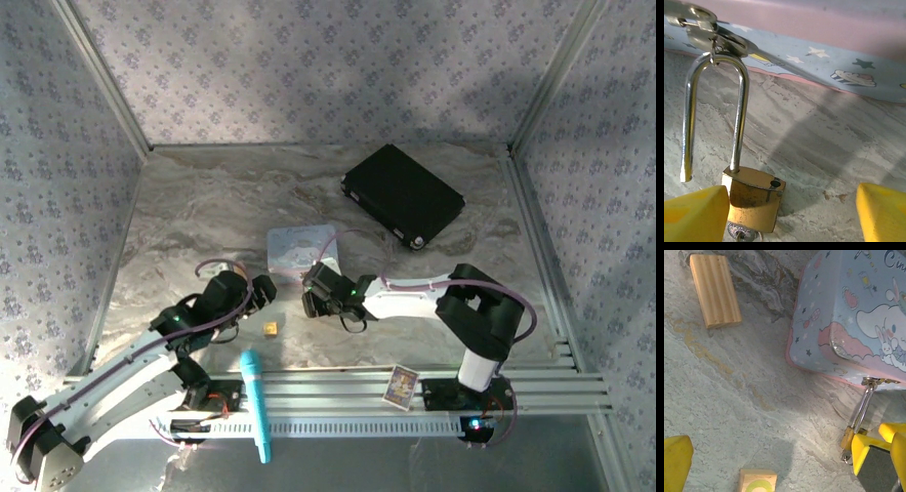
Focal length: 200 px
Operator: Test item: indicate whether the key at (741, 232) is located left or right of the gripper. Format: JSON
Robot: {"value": "left"}
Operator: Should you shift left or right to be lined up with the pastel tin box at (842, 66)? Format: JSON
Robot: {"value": "right"}
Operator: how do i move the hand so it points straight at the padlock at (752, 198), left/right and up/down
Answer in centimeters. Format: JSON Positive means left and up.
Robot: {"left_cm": 1.8, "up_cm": -0.1}
